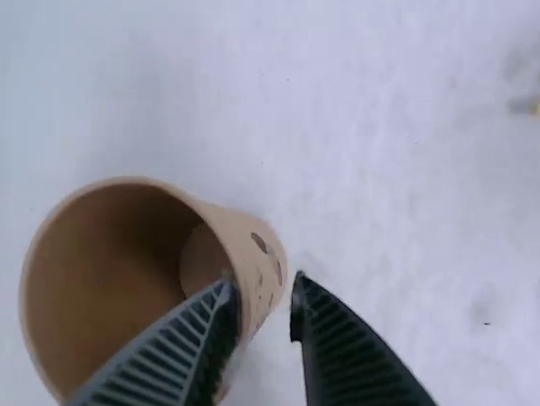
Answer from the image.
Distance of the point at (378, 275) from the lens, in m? 0.184 meters
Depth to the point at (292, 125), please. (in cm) 19.7 centimeters
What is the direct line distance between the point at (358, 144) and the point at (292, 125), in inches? 1.2 inches
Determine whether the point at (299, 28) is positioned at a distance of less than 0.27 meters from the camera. Yes
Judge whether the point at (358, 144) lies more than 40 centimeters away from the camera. No
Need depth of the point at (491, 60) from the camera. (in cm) 16.9 centimeters
